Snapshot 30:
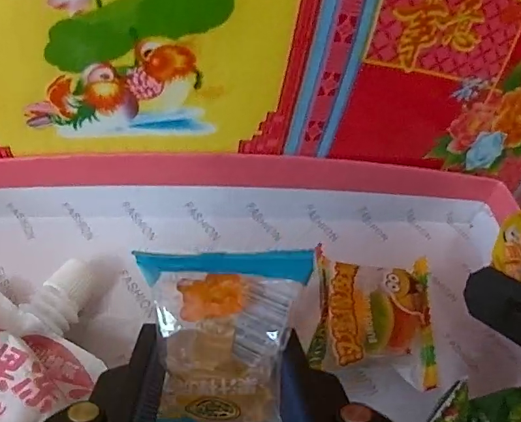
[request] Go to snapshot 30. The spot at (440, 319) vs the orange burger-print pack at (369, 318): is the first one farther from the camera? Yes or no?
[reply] yes
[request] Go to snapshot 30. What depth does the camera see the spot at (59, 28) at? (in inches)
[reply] The depth is 4.0 inches.
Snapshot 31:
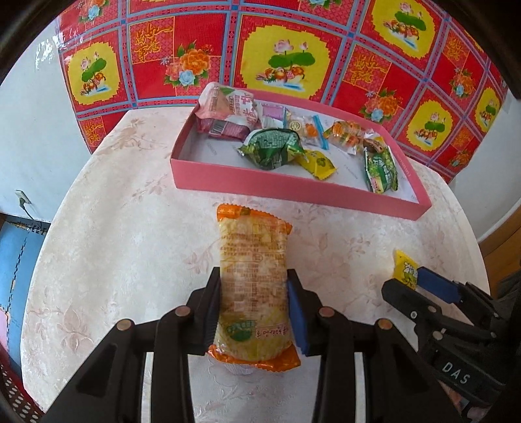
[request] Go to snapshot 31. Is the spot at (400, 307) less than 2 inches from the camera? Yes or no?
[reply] no
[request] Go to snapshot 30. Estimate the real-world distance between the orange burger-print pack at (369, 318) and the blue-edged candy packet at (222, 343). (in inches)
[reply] Looks like 2.1 inches.
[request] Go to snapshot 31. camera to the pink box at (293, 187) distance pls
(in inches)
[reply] It's 6.1 inches away.
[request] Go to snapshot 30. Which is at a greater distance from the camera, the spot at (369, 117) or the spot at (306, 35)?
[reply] It would be the spot at (369, 117).
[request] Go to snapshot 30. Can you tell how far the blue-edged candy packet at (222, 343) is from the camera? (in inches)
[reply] Approximately 4.2 inches.
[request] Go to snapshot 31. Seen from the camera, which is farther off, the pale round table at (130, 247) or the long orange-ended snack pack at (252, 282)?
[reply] The pale round table is farther.
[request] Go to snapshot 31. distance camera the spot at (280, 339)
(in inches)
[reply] That's 3.6 inches.
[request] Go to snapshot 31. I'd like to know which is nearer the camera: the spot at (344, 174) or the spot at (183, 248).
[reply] The spot at (183, 248) is closer.
